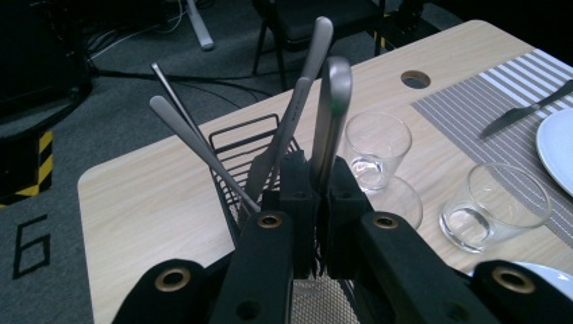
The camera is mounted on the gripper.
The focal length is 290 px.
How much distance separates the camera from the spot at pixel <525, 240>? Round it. 0.3 metres
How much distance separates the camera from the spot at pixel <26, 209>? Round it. 1.1 metres
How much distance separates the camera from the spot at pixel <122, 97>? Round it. 1.4 metres
